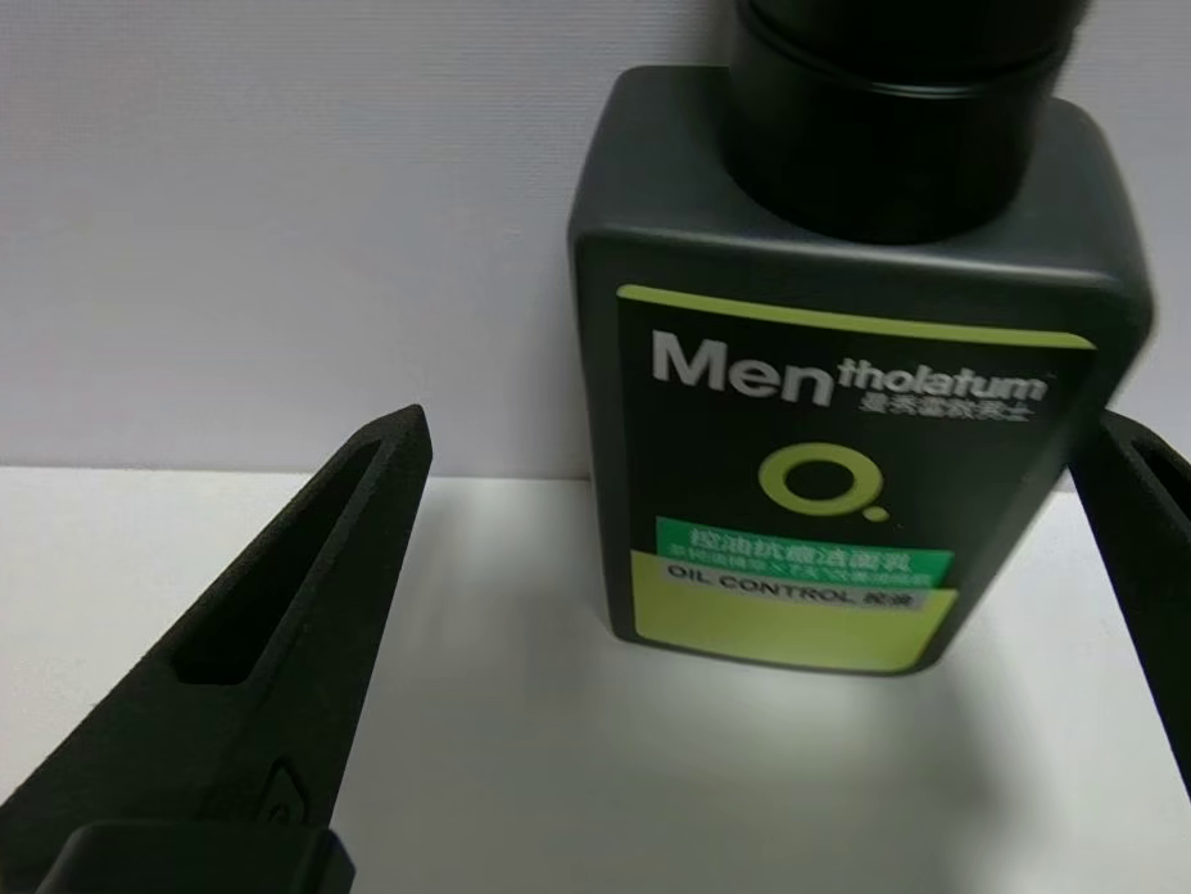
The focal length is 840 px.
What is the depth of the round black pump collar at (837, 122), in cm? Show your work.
Physical size ≈ 3.3 cm
Edges: (723, 122), (1040, 122)
Size in pixels = 1040 − 723 = 317 px
Depth = focal length × physical size ÷ size in pixels = 840 × 3.3 ÷ 317 = 8.7 cm
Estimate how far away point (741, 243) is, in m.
0.088
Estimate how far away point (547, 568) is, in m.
0.182
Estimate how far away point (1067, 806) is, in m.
0.153
